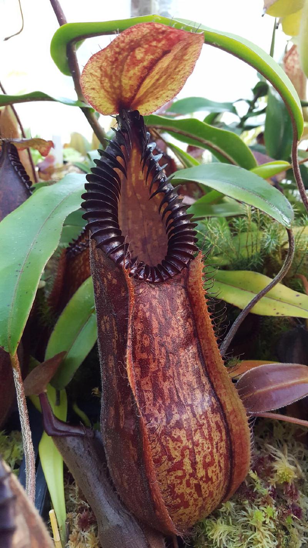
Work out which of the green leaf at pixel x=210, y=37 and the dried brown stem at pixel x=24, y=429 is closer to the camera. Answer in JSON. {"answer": "dried brown stem"}
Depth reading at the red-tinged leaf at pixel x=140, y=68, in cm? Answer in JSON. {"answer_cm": 14.4}
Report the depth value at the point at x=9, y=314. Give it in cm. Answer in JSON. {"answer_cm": 15.8}
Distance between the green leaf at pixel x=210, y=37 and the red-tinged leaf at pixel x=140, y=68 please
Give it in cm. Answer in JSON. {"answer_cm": 5.1}
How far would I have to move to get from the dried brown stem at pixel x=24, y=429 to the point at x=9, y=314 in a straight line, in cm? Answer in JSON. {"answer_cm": 4.4}
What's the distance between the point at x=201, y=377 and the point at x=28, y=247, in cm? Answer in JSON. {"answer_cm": 9.1}
